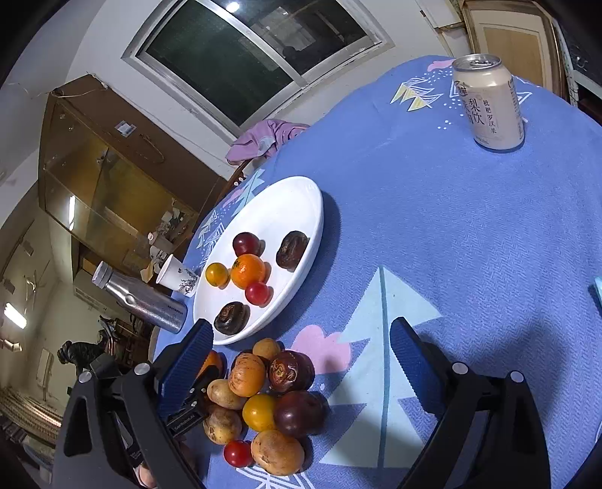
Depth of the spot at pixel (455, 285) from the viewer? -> Roughly 0.139 m from the viewpoint.
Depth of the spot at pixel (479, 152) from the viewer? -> Roughly 0.169 m from the viewpoint.
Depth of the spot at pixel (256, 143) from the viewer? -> Roughly 1.036 m from the viewpoint.
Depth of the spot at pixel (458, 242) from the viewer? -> Roughly 0.152 m from the viewpoint.
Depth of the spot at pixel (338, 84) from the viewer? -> Roughly 1.002 m from the viewpoint.
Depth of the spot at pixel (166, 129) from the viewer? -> Roughly 1.157 m from the viewpoint.
